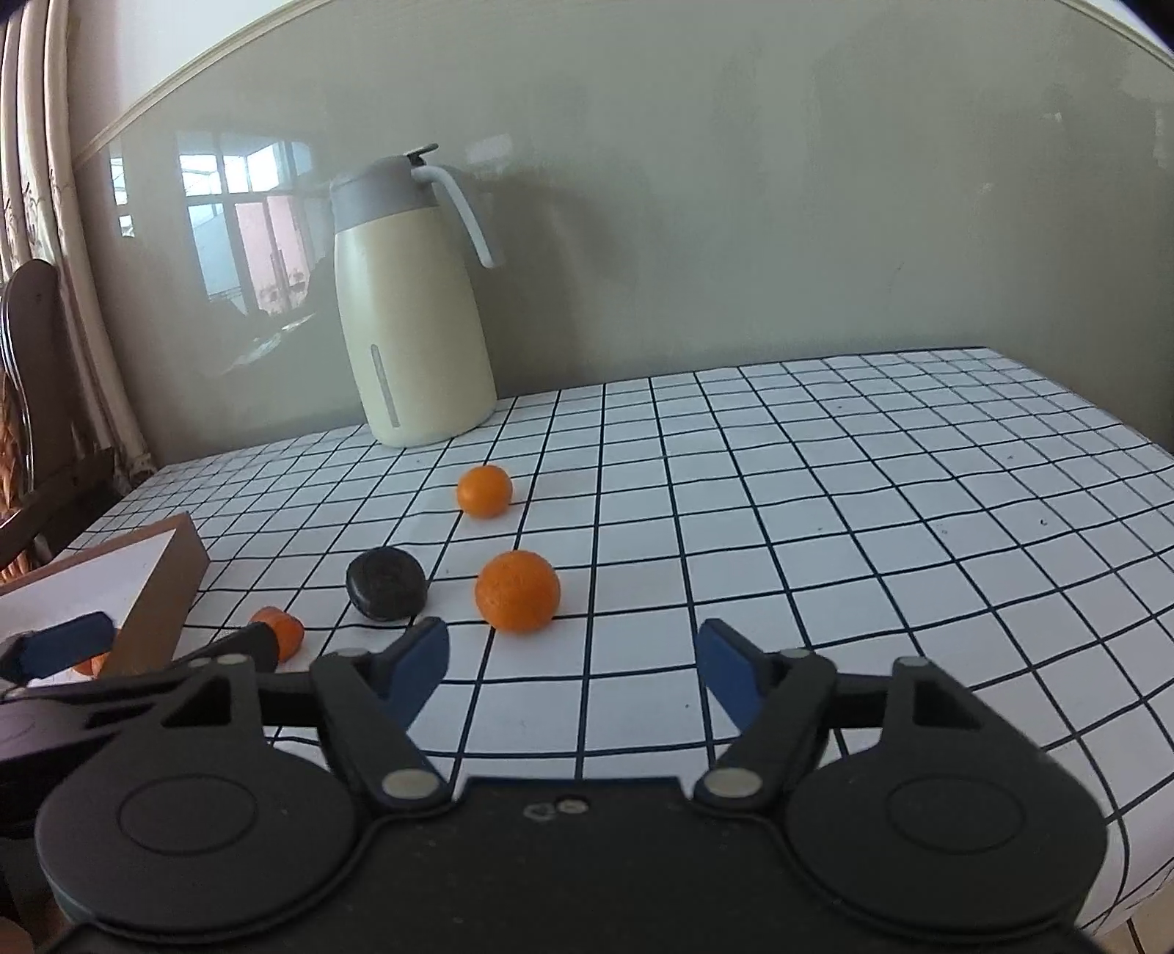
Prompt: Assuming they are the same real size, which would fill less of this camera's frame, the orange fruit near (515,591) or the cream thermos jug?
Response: the cream thermos jug

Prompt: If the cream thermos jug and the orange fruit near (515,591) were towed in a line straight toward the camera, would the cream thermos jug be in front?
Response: no

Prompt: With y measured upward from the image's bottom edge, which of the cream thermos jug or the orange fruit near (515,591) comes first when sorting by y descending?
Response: the cream thermos jug

